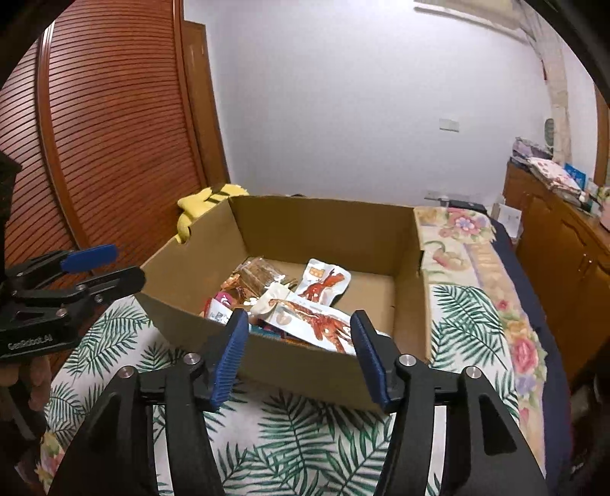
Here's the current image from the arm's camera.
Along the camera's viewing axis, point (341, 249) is 0.372 m out.
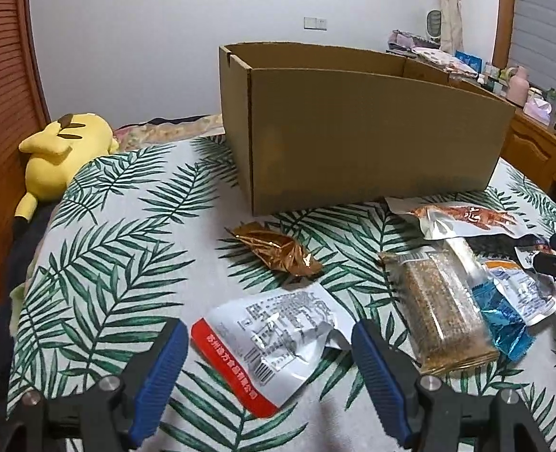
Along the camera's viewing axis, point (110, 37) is 1.341 m out.
